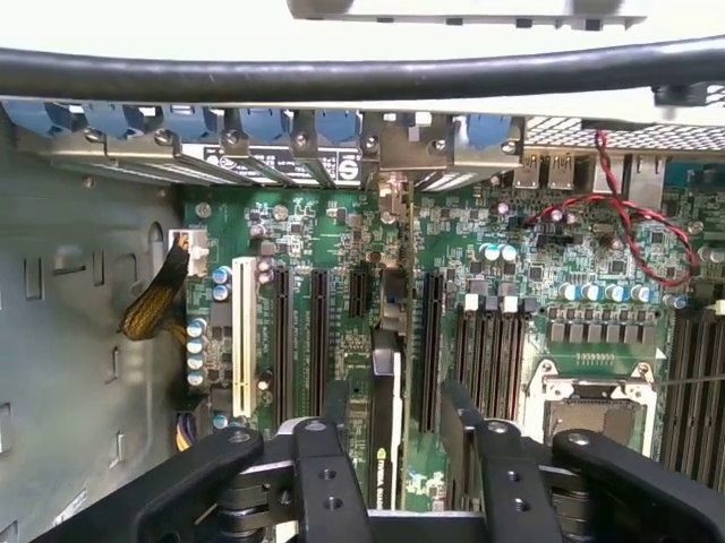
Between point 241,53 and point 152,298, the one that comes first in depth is point 241,53.
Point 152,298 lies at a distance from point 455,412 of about 12.5cm.
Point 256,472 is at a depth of 9.5cm.
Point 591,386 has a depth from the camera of 25.1cm.
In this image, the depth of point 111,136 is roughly 12.2cm.
